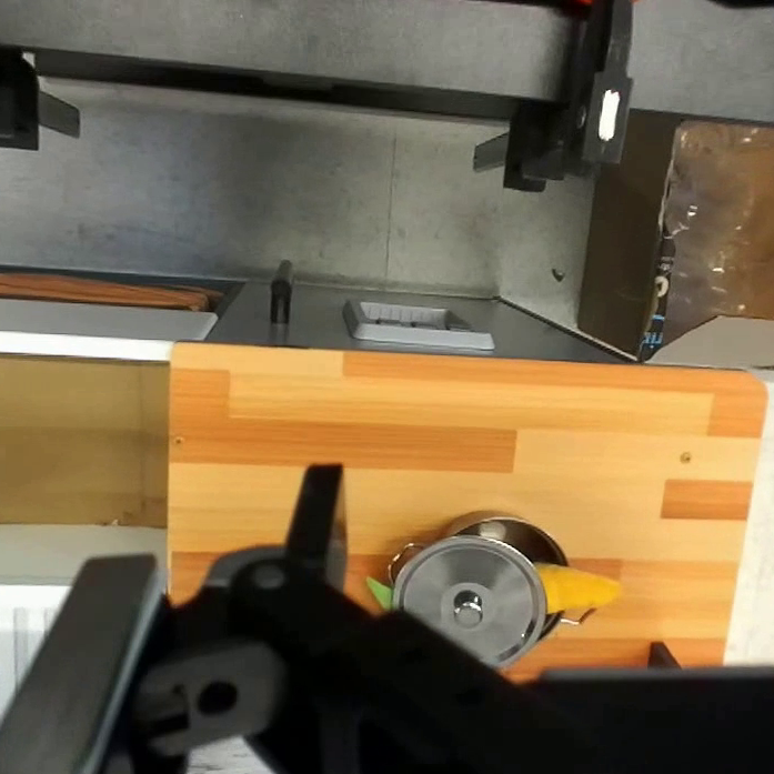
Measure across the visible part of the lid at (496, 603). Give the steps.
Physical span ≈ 9.0 cm
Edges: (417, 554), (540, 630)
Apparent span = √((540 − 417)² + (630 − 554)²) = 145 px
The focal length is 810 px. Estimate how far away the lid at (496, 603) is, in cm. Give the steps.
Depth = focal length × physical span / apparent span = 810 × 9.0 / 145 = 50.3 cm
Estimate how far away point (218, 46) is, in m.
0.34
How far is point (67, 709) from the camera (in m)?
0.09
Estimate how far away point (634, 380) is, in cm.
54.5
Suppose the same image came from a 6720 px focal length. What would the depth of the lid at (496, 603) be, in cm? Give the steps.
Depth = focal length × physical span / apparent span = 6720 × 9.0 / 145 = 417.1 cm
